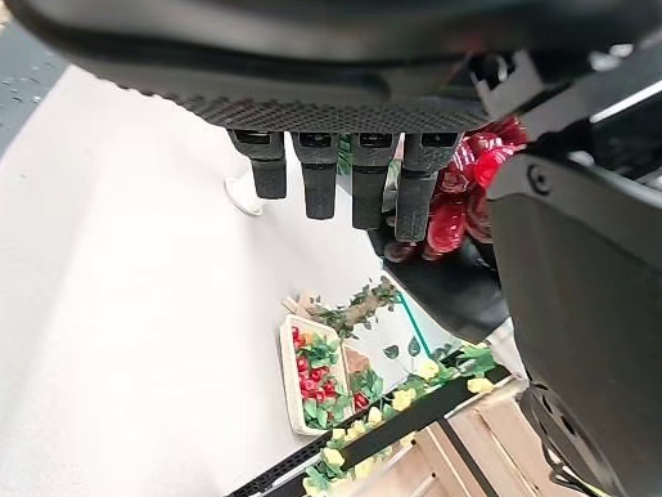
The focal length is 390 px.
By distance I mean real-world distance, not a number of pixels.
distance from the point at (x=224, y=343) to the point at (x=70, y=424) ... 0.526 m
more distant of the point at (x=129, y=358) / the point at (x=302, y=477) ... the point at (x=129, y=358)
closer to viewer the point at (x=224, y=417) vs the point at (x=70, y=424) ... the point at (x=70, y=424)
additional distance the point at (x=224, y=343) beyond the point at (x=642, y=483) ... 1.246 m
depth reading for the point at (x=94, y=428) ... 0.854 m
